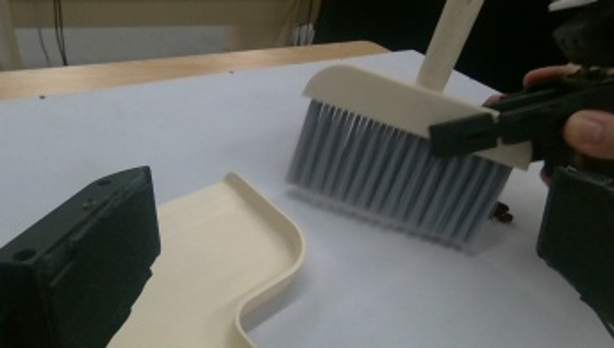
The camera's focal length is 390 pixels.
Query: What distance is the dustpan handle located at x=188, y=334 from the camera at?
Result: ~195 millimetres
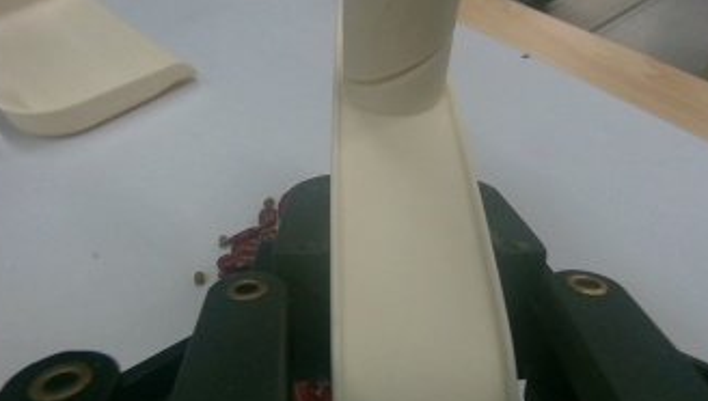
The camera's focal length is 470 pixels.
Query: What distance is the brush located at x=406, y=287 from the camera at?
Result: ~72 millimetres
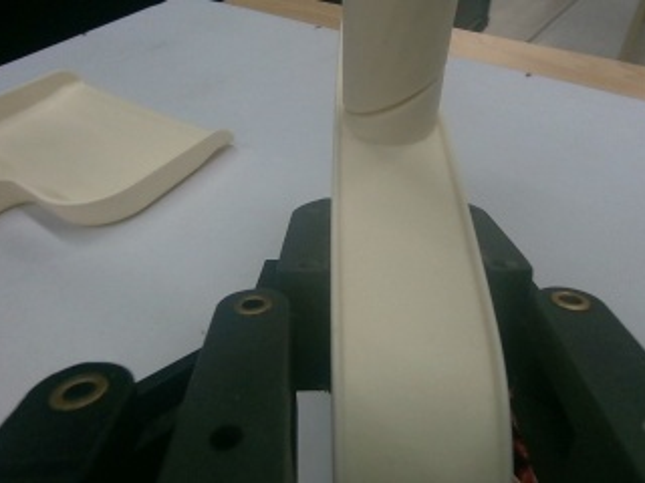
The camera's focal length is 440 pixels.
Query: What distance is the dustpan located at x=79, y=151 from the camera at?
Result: ~292 millimetres
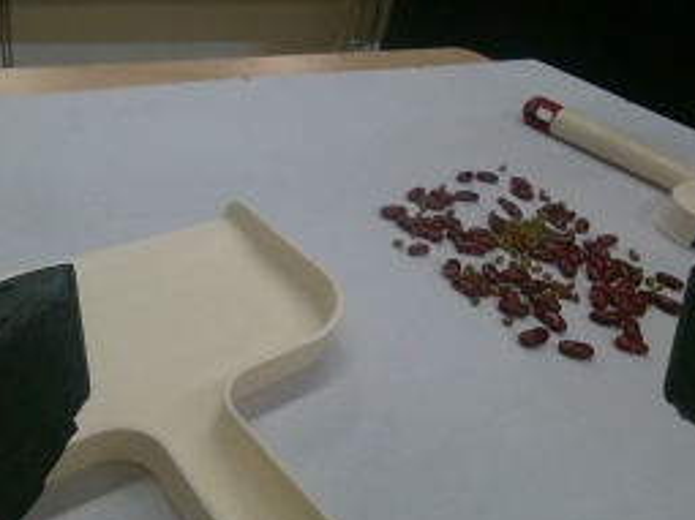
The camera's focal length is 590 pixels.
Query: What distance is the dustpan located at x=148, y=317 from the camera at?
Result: ~225 millimetres
